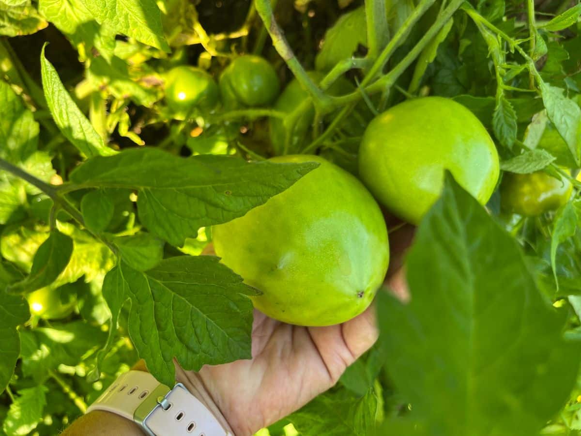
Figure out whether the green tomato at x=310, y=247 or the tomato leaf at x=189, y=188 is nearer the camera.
tomato leaf
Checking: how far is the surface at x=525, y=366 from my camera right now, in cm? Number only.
18.1
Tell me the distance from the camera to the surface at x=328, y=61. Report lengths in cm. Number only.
42.8
